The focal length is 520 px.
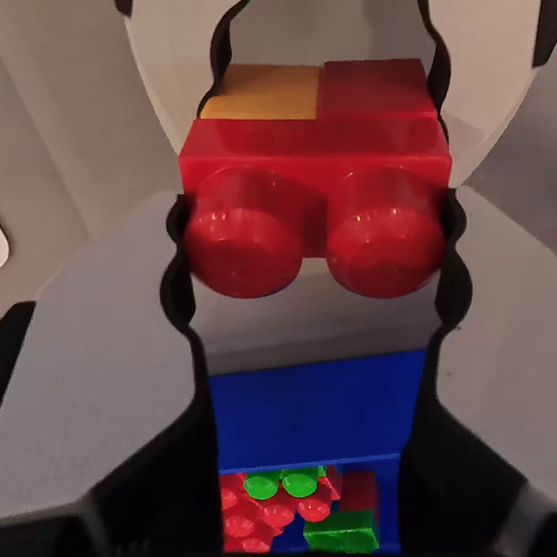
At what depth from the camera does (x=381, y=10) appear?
0.894 ft

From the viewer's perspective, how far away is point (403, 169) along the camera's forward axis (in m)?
0.116

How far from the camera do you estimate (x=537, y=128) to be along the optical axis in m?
0.297

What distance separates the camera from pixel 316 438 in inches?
14.52

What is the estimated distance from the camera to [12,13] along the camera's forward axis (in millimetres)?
310

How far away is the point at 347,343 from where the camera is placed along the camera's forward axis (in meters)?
0.428

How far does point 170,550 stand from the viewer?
0.060 meters
